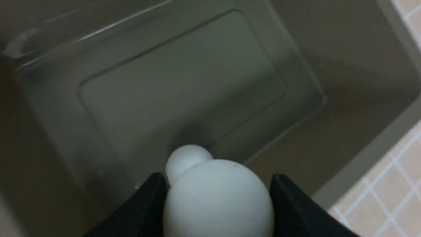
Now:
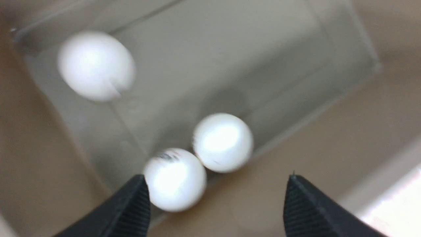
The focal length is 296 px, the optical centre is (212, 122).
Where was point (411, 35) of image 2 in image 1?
[346, 74]
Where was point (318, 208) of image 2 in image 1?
on the gripper
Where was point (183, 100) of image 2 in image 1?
[162, 129]
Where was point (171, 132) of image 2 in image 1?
[152, 157]
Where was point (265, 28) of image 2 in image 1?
[230, 69]
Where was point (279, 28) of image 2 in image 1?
[242, 68]
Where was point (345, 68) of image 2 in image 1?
[297, 101]
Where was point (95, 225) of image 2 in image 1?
on the gripper
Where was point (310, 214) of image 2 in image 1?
on the gripper
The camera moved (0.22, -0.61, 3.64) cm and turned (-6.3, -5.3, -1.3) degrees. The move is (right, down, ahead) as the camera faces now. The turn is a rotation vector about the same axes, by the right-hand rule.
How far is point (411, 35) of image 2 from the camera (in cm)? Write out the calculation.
In image 1: (346, 74)
Lens distortion: small
With the camera's turn undone = (346, 74) rotated by (6.3, 5.3, 1.3) degrees = (386, 40)
Shift in x = 386 - 411 = -25 px
Pixels from centre = 386 - 212 = 174 px
Depth = (focal length * move right - pixels from centre * move ahead) / shift = (296 * 0.22 - 174 * 3.64) / (-25) = (65.12 - 633.36) / (-25) = -568.24 / (-25) = 22.7 cm
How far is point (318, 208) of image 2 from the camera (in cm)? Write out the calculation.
In image 1: it moves with the camera, so can't triangulate
Depth ≈ 8.9 cm
